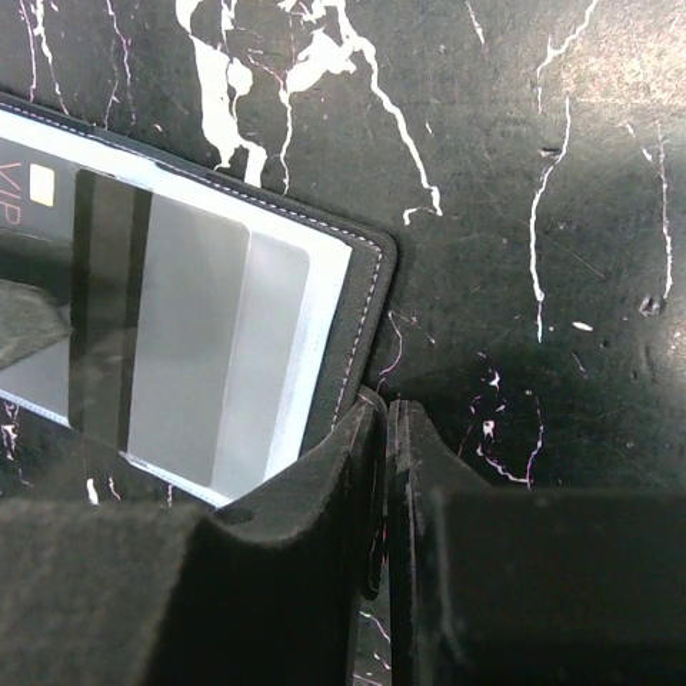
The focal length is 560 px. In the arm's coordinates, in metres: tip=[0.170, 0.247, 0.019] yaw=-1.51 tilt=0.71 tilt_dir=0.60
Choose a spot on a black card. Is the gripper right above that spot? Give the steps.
Black card: at (22, 185)
Spot straight below the gripper: (388, 406)
Error right in the image ≈ -0.115 m
Error up in the image ≈ 0.057 m
Image right, in the arm's axes = (cos(yaw), sin(yaw)) = (cos(-1.51), sin(-1.51)) = (0.061, -0.998)
Image up, in the arm's axes = (-sin(yaw), cos(yaw)) = (0.998, 0.061)
Move = error right × image right + error up × image up = -0.115 × (0.061, -0.998) + 0.057 × (0.998, 0.061) = (0.050, 0.118) m
Goal = tip + move = (0.170, 0.247) + (0.050, 0.118) = (0.220, 0.365) m
Distance to move = √(0.050² + 0.118²) = 0.128 m
Lined up (within 0.02 m)? 0.128 ≥ 0.02, so no
